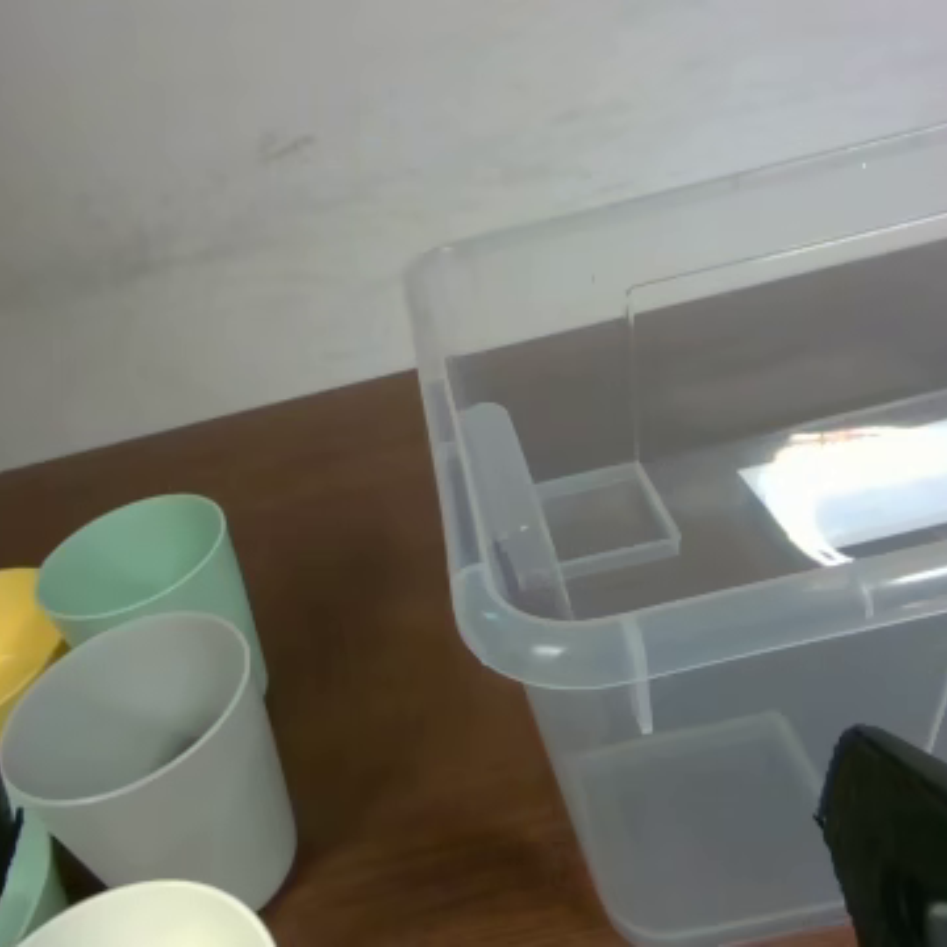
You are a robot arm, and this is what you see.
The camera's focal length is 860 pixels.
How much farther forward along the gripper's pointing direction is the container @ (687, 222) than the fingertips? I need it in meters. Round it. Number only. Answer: 0.32
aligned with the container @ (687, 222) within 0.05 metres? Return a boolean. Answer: false
